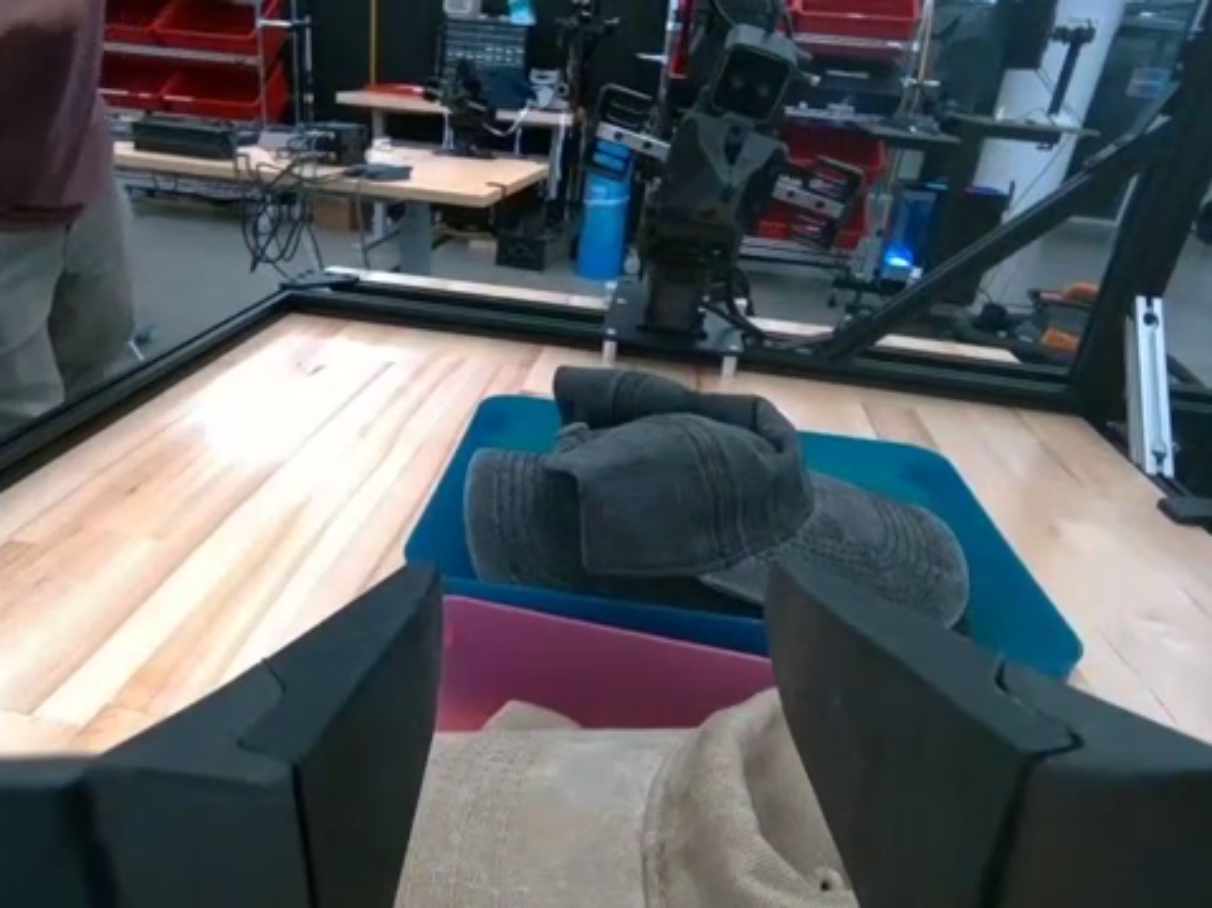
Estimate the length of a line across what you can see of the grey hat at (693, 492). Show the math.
True span ≈ 22.7 cm
Edge pixels: (468, 466), (941, 522)
Apparent span = sqrt((941 - 468)^2 + (522 - 466)^2) = 476 px
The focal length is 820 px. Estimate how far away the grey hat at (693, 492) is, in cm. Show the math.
Depth = focal length * true span / apparent span = 820 * 22.7 / 476 = 39.1 cm
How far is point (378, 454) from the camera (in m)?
0.58
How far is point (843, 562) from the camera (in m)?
0.36
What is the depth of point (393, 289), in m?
0.91
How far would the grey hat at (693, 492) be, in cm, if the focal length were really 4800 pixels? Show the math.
Depth = focal length * true span / apparent span = 4800 * 22.7 / 476 = 228.9 cm
